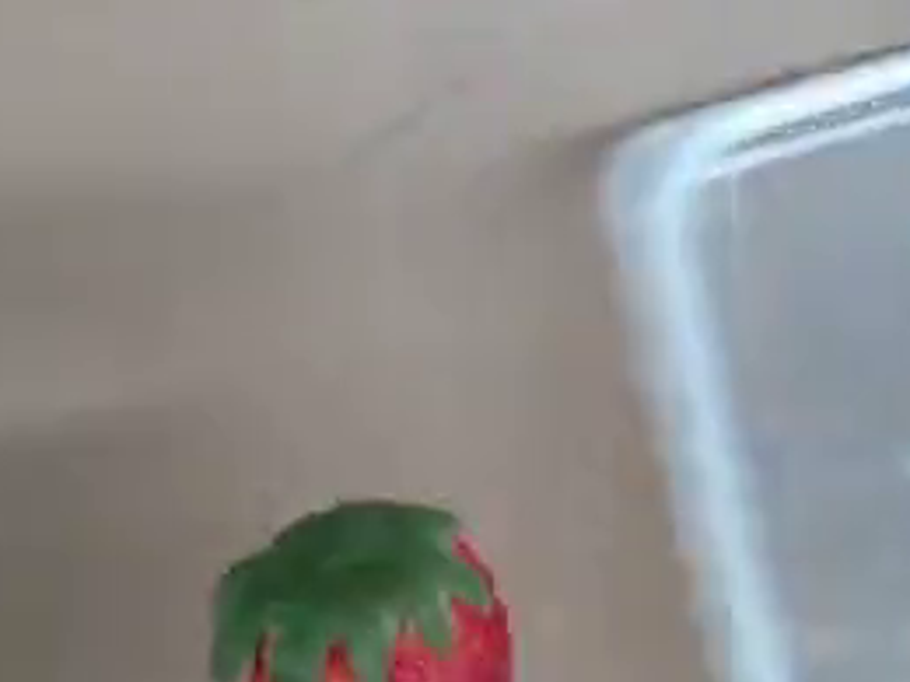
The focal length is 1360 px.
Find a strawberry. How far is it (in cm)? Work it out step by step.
Location: (362, 638)
Edge pixels: (215, 653), (509, 670)
Size in the image = sqrt((509 - 215)^2 + (670 - 653)^2) = 294 px
True size: about 3.1 cm
Distance = focal length * true size / size in the image = 1360 * 3.1 / 294 = 14.3 cm
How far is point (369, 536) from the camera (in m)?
0.149
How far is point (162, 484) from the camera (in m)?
0.292
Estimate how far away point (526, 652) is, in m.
0.308
